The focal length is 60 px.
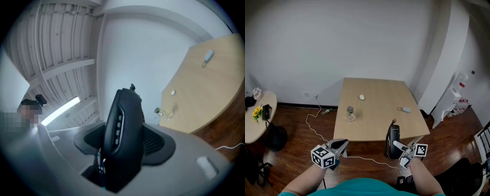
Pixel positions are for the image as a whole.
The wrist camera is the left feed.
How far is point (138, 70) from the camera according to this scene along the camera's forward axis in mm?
999

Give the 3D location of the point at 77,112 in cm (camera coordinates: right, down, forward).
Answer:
(-164.5, 60.0, 172.1)

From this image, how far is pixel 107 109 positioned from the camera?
100.91 inches

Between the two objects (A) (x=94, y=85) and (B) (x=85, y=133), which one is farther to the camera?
(A) (x=94, y=85)

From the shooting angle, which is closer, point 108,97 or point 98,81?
point 98,81

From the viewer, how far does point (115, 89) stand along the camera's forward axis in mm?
1603

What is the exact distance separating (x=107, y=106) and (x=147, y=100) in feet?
5.62

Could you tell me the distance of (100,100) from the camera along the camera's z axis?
246.9 centimetres

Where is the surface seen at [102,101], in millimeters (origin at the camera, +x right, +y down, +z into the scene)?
(-899, 205, 2421)

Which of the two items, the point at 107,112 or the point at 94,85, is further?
the point at 107,112

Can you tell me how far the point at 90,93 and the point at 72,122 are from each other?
1620 mm

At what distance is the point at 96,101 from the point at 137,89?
6.935 ft

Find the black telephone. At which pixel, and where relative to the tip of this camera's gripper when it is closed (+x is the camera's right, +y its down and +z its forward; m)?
(122, 134), offset (0.007, -0.006, -0.042)

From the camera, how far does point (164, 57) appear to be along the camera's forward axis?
657 millimetres

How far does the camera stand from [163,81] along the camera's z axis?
85.2 cm

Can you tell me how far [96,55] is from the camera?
3.969ft

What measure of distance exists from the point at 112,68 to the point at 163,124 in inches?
55.71

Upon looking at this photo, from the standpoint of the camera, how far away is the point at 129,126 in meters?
0.07
